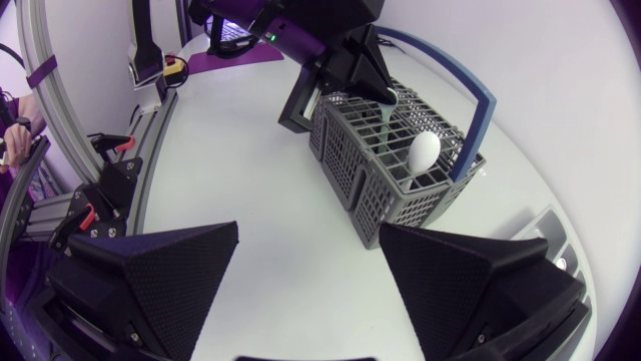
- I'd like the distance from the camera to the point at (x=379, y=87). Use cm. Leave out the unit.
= 19.5
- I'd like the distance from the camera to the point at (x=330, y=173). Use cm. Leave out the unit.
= 32.1
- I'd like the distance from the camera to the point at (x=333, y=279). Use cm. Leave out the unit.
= 23.9
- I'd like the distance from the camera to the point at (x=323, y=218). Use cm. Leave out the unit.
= 29.6
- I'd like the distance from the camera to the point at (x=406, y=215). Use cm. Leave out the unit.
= 20.7
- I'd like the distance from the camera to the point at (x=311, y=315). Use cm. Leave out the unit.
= 20.8
